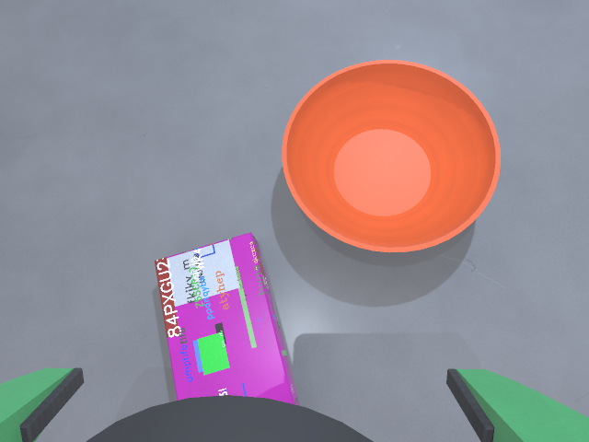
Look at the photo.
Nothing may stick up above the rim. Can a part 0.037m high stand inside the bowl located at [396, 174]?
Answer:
no
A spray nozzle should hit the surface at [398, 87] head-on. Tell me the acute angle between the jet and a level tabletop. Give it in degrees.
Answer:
41
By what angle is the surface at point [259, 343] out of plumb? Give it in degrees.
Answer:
90
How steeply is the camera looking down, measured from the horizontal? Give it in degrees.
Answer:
71
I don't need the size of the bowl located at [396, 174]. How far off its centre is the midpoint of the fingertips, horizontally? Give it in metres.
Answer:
0.099
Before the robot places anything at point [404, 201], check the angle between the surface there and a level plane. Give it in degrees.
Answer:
0
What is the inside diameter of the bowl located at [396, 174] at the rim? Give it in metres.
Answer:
0.086
